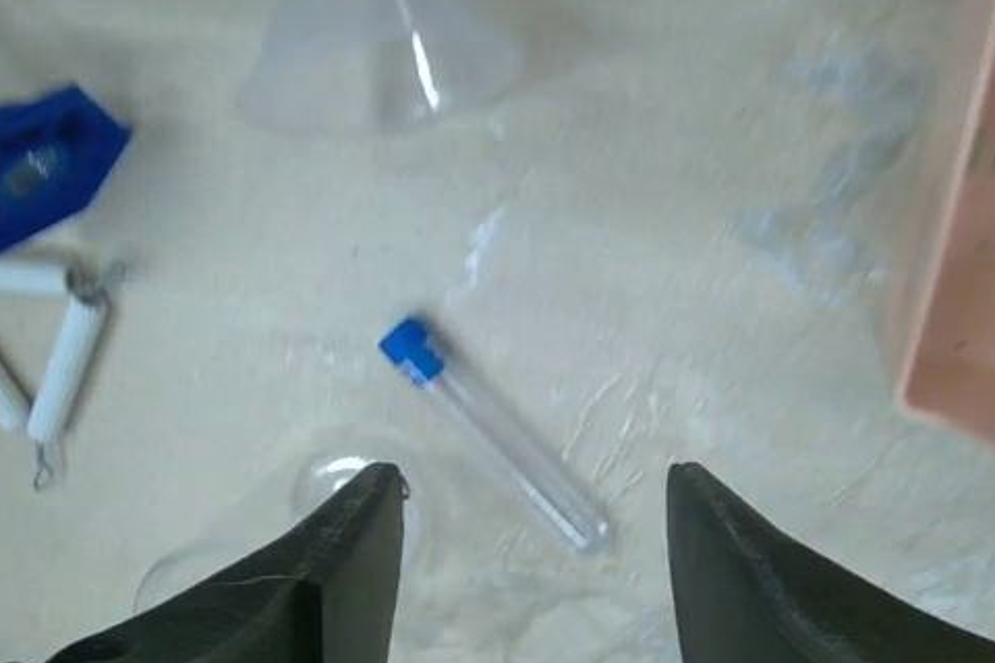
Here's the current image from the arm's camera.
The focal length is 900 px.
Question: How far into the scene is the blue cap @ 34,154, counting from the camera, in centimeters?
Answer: Roughly 22.9 centimetres

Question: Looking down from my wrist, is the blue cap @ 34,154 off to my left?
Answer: Yep

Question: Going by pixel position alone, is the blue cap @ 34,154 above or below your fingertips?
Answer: Above

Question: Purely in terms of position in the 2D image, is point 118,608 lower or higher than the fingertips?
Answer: Lower

